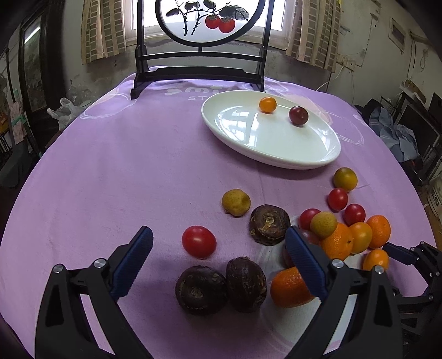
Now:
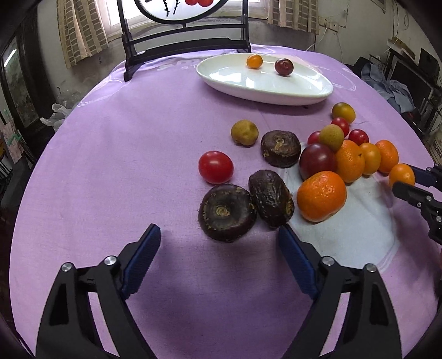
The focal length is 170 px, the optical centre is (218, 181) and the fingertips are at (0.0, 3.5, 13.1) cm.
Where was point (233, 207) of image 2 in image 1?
[207, 292]
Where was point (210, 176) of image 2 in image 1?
[192, 251]
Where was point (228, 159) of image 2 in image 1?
[212, 237]
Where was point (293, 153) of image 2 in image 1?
[280, 235]
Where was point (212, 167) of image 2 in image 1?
[194, 243]
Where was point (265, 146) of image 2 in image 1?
[254, 223]
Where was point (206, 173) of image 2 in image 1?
[189, 247]
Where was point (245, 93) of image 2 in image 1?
[247, 152]
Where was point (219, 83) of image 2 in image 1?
[222, 136]
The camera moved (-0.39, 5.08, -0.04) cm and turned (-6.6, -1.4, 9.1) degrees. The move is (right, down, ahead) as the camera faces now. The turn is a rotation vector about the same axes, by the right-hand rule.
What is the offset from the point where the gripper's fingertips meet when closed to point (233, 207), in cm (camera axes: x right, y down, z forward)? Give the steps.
In image 1: (207, 292)
Lens distortion: too large to triangulate
Depth by eye ≈ 11.5 cm
Right of the camera = (x - centre x) * depth / focal length = (233 - 218) * 11.5 / 170 = 1.0 cm
Down from the camera = (y - centre y) * depth / focal length = (207 - 181) * 11.5 / 170 = 1.8 cm
Offset = (right, down, depth) - fingertips = (1.0, 1.8, 11.5) - (0.0, 3.5, 13.1) = (1.0, -1.7, -1.6) cm
Is that point where the fingertips would close? no
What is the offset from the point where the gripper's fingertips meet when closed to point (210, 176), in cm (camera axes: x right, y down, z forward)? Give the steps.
In image 1: (192, 251)
Lens distortion: too large to triangulate
Depth by eye ≈ 14.0 cm
Right of the camera = (x - centre x) * depth / focal length = (210 - 218) * 14.0 / 170 = -0.7 cm
Down from the camera = (y - centre y) * depth / focal length = (176 - 181) * 14.0 / 170 = -0.4 cm
Offset = (right, down, depth) - fingertips = (-0.7, -0.4, 14.0) - (0.0, 3.5, 13.1) = (-0.7, -3.9, 0.9) cm
Is that point where the fingertips would close? no
